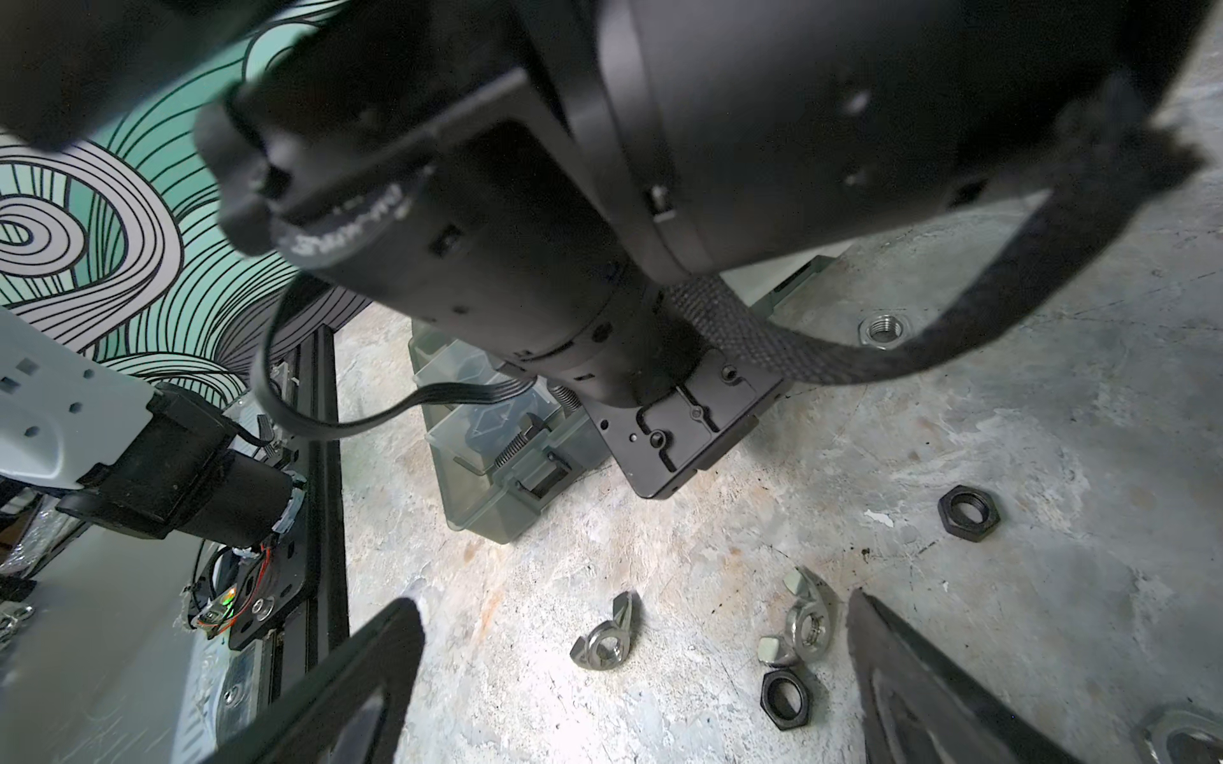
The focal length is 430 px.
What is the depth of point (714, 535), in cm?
22.0
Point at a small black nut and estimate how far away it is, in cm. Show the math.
Pixel: (957, 523)
Endpoints: (946, 529), (991, 495)
Apparent span = √((991 - 946)² + (529 - 495)²) = 56 px
True span ≈ 2.2 cm
Distance from the camera = focal length × true span / apparent span = 430 × 2.2 / 56 = 16.9 cm
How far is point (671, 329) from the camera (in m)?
0.13
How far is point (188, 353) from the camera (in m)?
0.54
